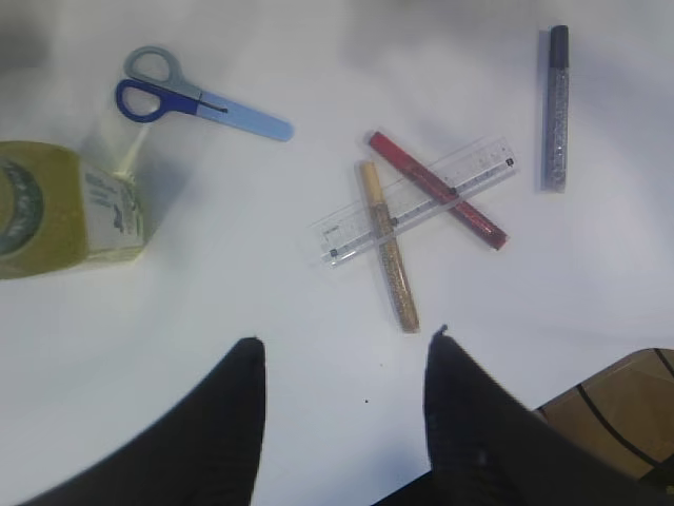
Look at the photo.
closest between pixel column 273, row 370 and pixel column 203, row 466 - pixel column 203, row 466
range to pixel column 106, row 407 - 359 millimetres
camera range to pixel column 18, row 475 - 350 millimetres
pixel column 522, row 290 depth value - 406 millimetres
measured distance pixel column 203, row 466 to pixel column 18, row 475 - 365 millimetres
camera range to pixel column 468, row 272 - 400 millimetres
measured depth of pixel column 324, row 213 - 385 millimetres
